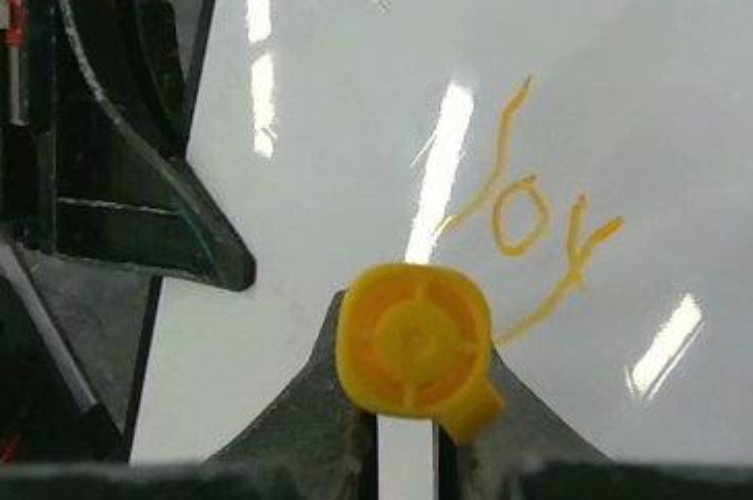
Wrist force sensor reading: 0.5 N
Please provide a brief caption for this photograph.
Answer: Robot gripper beside the handwritten word "Joy"
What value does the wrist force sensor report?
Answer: The wrist force sensor reports 0.5 N.
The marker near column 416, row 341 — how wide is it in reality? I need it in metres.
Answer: about 0.016 meters
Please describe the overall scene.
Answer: A dark gripper at the bottom of the view holds a yellow object above a glossy white surface. The word "Joy" is written on the surface in yellow-orange strokes, and bright reflections are visible around it. Another dark mechanical part extends into view from the left.
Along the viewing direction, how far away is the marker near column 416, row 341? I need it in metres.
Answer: about 0.081 meters
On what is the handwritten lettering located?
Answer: On the glossy white surface
